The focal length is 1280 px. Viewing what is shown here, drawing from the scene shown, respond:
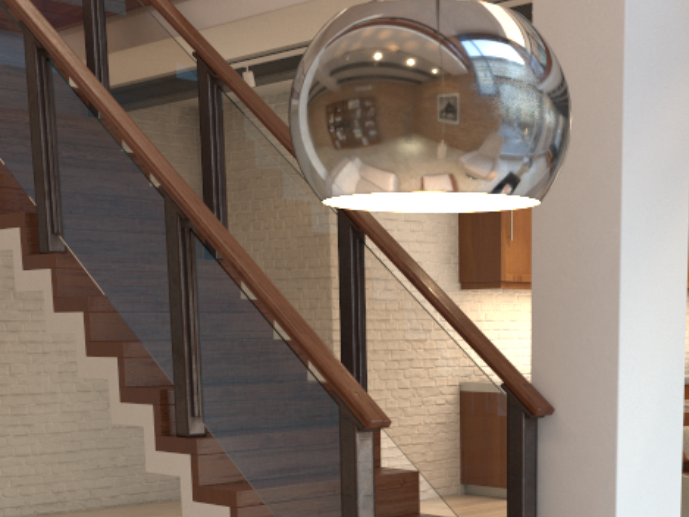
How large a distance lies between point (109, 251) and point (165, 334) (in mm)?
513

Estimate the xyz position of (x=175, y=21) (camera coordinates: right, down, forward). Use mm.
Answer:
(-802, -1104, 6897)

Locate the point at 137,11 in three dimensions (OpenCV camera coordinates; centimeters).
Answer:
(-103, -120, 722)

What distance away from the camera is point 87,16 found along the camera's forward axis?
24.6 ft

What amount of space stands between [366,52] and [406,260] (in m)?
4.28

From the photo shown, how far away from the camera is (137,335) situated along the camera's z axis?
5.62 meters

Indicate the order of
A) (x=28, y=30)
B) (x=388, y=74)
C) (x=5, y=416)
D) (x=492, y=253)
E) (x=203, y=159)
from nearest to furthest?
(x=388, y=74), (x=28, y=30), (x=203, y=159), (x=5, y=416), (x=492, y=253)

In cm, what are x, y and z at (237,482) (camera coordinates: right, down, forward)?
(-45, 91, 533)

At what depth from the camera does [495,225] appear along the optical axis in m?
10.2

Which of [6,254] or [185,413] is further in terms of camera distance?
[6,254]

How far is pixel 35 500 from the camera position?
380 inches

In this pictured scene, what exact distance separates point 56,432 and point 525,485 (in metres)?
5.53

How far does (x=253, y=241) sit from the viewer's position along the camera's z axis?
21.3 ft

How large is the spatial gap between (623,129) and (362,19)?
363 centimetres

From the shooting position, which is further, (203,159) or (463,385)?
(203,159)

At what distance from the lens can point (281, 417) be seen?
489 cm

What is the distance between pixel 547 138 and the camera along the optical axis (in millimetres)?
1438

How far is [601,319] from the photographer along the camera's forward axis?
4.95 m

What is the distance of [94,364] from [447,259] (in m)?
5.02

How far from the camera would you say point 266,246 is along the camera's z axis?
21.1 feet

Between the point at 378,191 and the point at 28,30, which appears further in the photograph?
the point at 28,30

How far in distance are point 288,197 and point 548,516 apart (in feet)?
6.72

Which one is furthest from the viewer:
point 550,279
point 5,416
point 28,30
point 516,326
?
point 516,326
